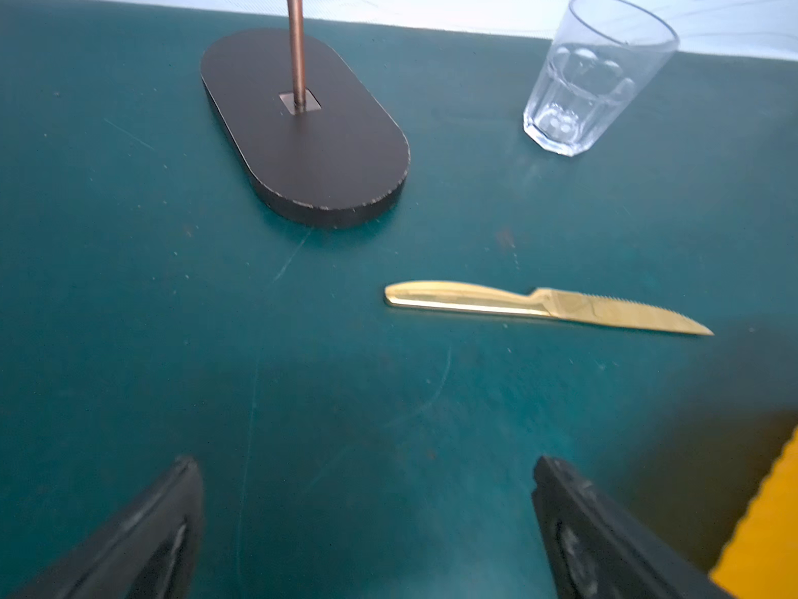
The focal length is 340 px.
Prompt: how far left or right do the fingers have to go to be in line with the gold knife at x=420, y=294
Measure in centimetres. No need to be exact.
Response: Right 3 cm

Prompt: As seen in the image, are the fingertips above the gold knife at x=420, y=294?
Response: No

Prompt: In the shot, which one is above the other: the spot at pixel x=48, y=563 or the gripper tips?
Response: The gripper tips

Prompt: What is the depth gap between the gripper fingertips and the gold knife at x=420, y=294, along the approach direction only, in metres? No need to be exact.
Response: 0.12 m

